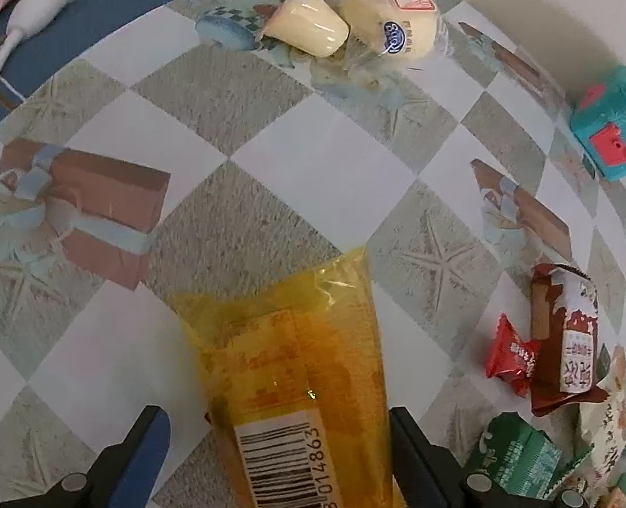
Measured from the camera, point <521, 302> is 7 in away.
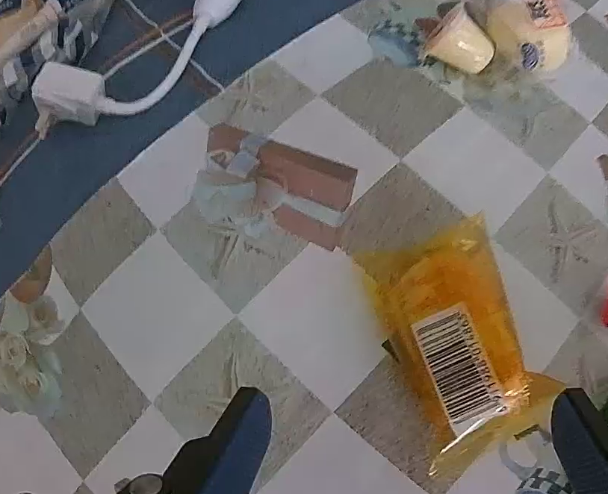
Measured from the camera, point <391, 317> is 8 in away.
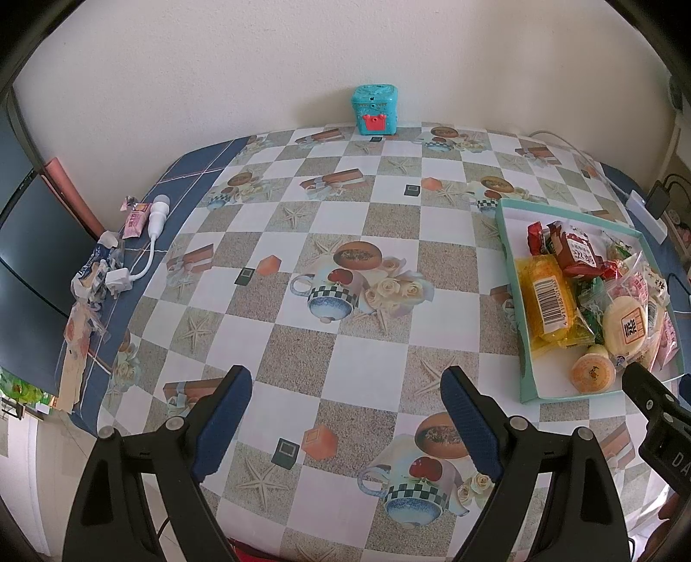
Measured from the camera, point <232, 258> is 13 in away.
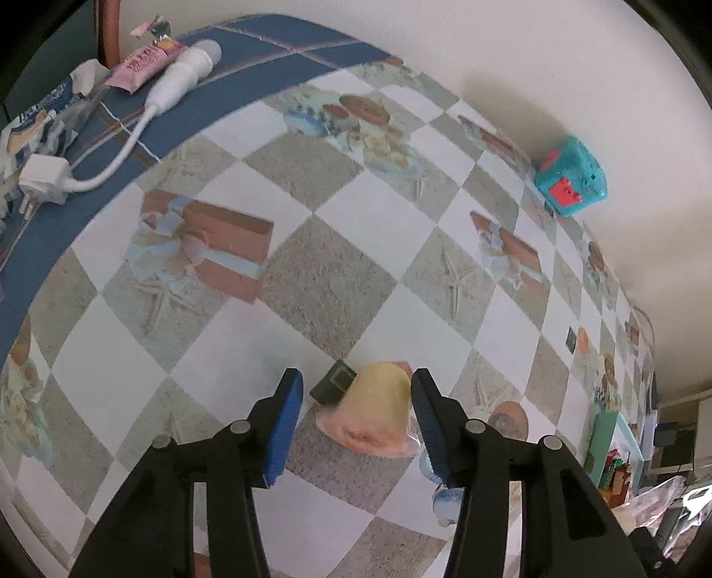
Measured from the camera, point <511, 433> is 6 in away.
